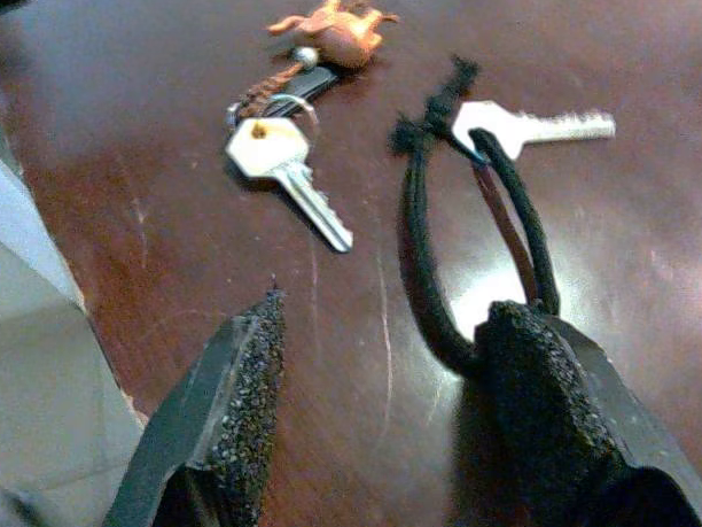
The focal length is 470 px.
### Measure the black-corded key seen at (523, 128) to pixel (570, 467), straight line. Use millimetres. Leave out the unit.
112

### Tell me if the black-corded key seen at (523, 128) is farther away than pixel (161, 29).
nope

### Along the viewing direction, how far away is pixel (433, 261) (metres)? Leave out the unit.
0.120

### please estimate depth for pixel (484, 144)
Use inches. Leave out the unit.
5.6

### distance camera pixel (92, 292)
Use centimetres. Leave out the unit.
11.5

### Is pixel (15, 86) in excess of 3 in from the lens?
yep

